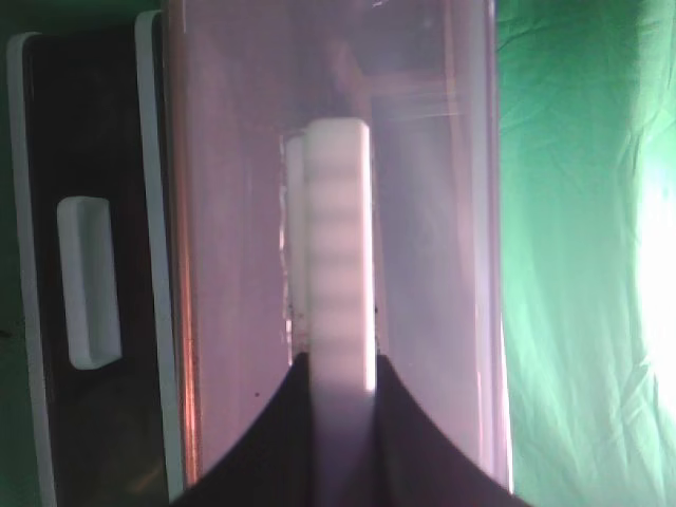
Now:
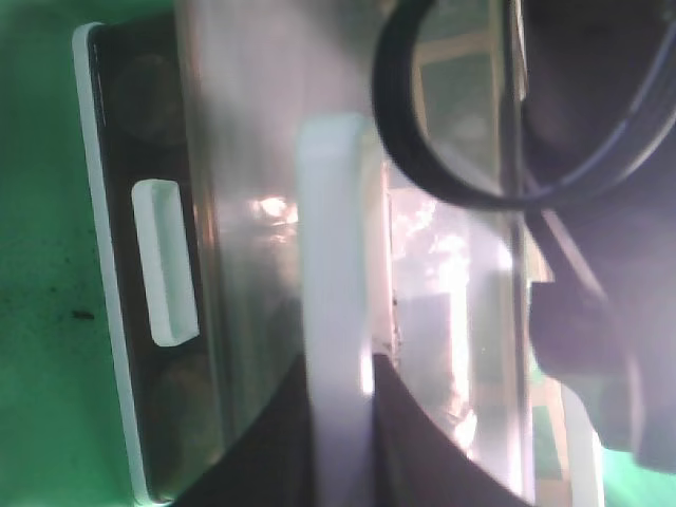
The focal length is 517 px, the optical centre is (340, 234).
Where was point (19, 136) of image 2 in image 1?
out of view
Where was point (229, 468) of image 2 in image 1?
on the gripper
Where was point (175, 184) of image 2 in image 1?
[106, 202]
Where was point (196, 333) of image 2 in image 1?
[119, 356]
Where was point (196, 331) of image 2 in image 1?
[119, 353]
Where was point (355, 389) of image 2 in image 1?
moved
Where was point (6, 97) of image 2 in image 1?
out of view
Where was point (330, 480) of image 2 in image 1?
moved
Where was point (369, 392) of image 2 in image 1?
moved
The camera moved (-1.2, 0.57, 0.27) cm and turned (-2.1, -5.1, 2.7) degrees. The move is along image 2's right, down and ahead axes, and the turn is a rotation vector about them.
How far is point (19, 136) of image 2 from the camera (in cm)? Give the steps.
Match in image 1: out of view, so can't triangulate
Estimated depth ≈ 32.6 cm
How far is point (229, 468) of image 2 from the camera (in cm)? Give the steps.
Match in image 1: it moves with the camera, so can't triangulate
Estimated depth ≈ 7.2 cm
